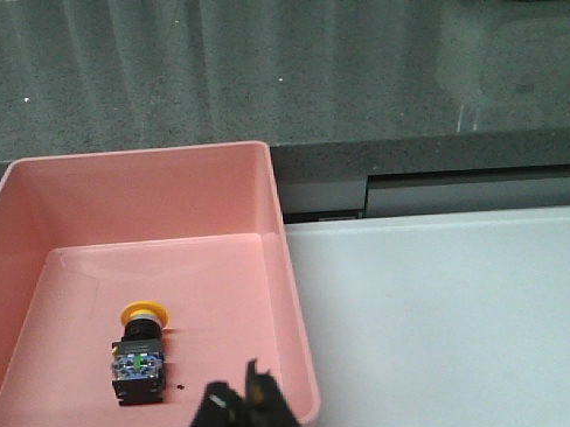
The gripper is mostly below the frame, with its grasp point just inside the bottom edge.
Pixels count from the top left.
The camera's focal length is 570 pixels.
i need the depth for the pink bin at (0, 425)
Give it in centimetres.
42.1cm
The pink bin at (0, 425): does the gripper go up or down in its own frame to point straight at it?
down
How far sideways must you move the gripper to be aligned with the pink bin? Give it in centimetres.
left: 17.3cm
